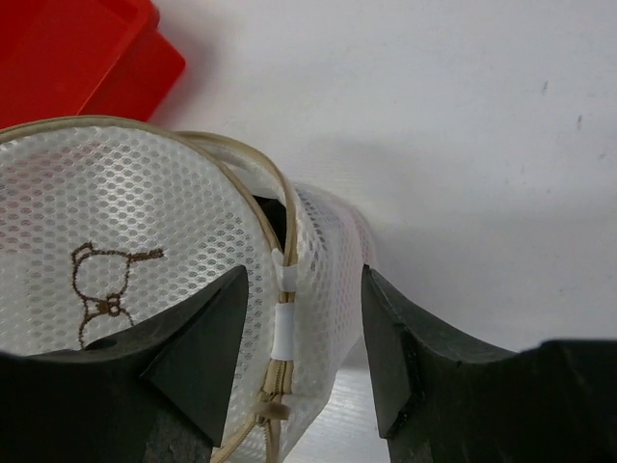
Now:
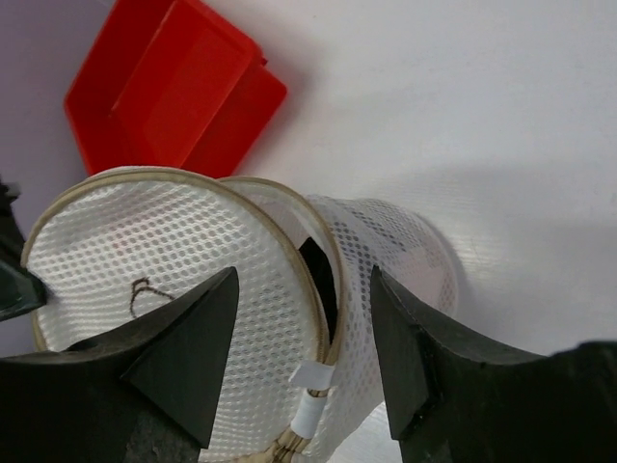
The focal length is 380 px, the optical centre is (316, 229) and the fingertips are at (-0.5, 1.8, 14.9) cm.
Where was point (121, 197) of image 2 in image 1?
[31, 152]
